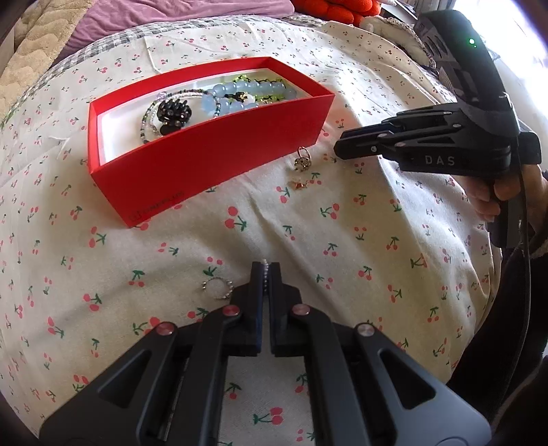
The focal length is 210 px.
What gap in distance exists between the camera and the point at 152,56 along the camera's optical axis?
9.04 inches

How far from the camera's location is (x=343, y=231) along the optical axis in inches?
5.91

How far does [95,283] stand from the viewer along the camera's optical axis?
0.304 ft

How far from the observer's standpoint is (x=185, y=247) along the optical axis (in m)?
0.124

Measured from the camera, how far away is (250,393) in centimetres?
8.5

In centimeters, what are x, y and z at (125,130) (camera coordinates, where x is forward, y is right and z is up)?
(11.8, -10.0, 6.2)

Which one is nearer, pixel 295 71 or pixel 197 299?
pixel 197 299

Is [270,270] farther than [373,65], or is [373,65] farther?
[373,65]

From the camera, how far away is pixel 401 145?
4.25 inches

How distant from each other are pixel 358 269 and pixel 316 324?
8.0 cm

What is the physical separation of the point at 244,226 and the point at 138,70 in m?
0.305

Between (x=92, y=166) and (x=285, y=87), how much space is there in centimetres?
16.3

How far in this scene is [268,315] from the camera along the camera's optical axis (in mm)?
112

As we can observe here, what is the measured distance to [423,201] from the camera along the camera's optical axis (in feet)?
0.574

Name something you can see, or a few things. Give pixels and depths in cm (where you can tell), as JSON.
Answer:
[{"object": "long red cardboard box", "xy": [212, 165], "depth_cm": 13.0}, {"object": "sparkly ring", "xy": [218, 288]}]

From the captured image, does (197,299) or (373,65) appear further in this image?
(373,65)

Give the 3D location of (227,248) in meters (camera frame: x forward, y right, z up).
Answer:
(0.129, -0.023, -0.020)

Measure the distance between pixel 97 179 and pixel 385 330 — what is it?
0.630 feet
